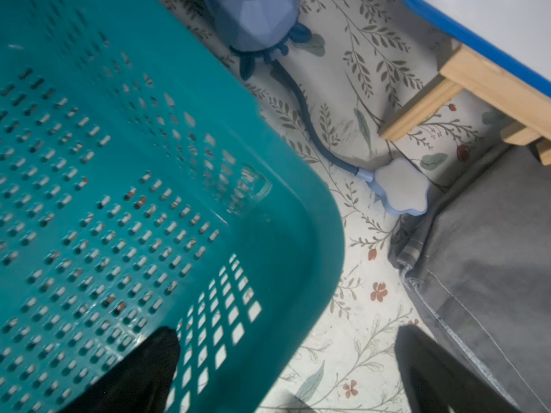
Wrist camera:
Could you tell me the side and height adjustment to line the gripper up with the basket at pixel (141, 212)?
Left 10.4 centimeters, up 0.8 centimeters
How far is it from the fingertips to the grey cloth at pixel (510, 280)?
19.7 centimeters
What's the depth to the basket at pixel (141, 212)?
16.8 centimeters
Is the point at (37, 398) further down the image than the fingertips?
Yes
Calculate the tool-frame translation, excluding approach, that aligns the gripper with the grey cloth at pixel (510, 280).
Right 17.8 centimeters, down 4.2 centimeters
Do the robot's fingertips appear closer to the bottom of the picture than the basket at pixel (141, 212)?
Yes
